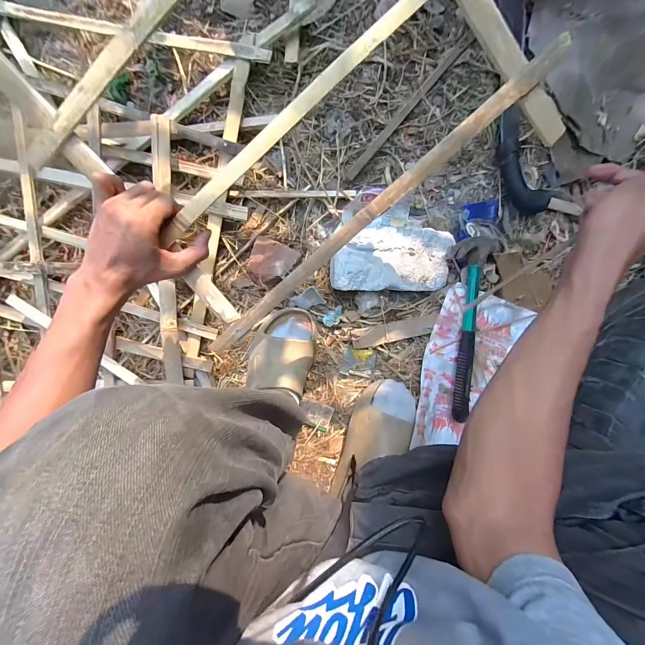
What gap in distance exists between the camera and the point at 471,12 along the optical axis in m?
0.297

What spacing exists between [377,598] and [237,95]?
67.6 centimetres

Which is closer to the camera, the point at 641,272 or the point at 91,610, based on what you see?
the point at 91,610

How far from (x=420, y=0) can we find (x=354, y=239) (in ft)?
0.877

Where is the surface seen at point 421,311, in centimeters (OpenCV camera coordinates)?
(18.2, -2.0, 55.8)

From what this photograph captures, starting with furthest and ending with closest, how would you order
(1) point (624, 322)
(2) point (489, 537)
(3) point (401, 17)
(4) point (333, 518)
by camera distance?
(1) point (624, 322) > (4) point (333, 518) > (3) point (401, 17) > (2) point (489, 537)

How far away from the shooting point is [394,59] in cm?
53.4

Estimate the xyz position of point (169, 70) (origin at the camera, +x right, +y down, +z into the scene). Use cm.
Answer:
(-26.0, -42.8, 51.6)

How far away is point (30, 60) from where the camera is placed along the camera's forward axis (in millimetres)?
510

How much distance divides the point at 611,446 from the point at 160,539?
531 mm

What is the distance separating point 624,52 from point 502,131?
0.833 ft

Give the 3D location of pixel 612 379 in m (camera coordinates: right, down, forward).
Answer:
(0.394, 0.077, 0.412)

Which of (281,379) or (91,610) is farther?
(281,379)

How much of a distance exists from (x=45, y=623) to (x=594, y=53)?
90.7 centimetres

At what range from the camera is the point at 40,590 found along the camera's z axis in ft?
0.285

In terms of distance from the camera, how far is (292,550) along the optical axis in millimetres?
281

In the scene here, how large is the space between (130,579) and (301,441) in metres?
0.497

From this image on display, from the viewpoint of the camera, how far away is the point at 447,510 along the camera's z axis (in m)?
0.294

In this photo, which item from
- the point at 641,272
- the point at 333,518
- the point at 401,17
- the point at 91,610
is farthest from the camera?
the point at 641,272

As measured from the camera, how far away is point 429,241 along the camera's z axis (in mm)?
503

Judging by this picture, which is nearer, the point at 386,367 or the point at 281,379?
the point at 281,379

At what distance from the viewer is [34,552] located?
0.296 feet

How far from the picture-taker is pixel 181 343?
0.539 m
